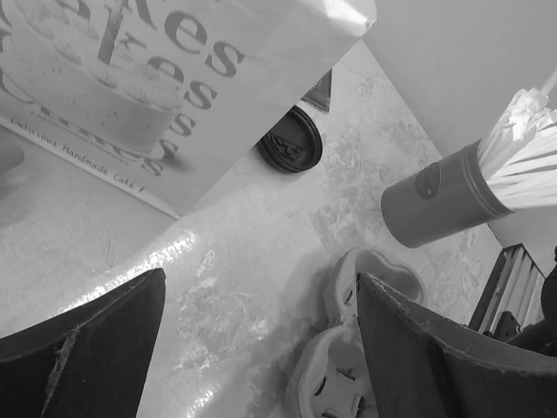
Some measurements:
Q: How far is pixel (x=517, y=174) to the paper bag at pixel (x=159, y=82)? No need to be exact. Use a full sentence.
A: The distance of pixel (x=517, y=174) from the paper bag at pixel (x=159, y=82) is about 18 inches.
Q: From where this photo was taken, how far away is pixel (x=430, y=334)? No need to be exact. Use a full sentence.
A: Along the camera's viewing axis, pixel (x=430, y=334) is 3 inches out.
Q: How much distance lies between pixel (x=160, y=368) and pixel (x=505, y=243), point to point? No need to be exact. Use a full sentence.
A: Pixel (x=160, y=368) and pixel (x=505, y=243) sit about 30 inches from each other.
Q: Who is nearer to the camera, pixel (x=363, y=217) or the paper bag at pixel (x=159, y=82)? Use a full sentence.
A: Out of pixel (x=363, y=217) and the paper bag at pixel (x=159, y=82), closest to the camera is the paper bag at pixel (x=159, y=82).
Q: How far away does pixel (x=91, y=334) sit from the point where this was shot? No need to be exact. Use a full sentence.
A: In this image, the depth of pixel (x=91, y=334) is roughly 3 inches.
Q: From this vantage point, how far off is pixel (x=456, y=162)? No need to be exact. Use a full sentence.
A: Along the camera's viewing axis, pixel (x=456, y=162) is 19 inches out.
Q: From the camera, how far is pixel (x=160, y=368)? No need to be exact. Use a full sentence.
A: Pixel (x=160, y=368) has a depth from the camera of 12 inches.
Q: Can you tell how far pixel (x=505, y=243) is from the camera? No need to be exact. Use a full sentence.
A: The distance from the camera to pixel (x=505, y=243) comes out to 31 inches.
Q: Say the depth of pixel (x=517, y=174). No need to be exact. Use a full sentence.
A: The depth of pixel (x=517, y=174) is 19 inches.
